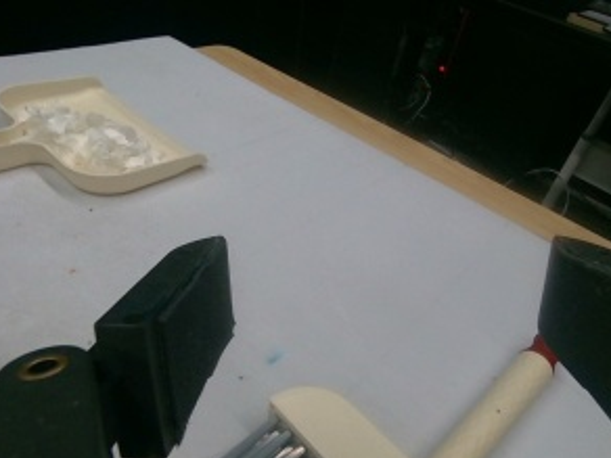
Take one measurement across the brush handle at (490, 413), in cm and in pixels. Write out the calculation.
Physical size ≈ 1.9 cm
Edge pixels: (479, 404), (508, 428)
Apparent size = √((508 - 479)² + (428 - 404)²) = 38 px
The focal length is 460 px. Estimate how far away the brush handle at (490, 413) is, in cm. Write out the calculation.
Depth = focal length × physical size / apparent size = 460 × 1.9 / 38 = 23.0 cm
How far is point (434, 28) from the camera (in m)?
1.814
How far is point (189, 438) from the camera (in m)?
0.220
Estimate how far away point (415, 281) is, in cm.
33.9
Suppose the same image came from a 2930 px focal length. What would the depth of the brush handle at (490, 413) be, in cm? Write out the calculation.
Depth = focal length × physical size / apparent size = 2930 × 1.9 / 38 = 146.5 cm
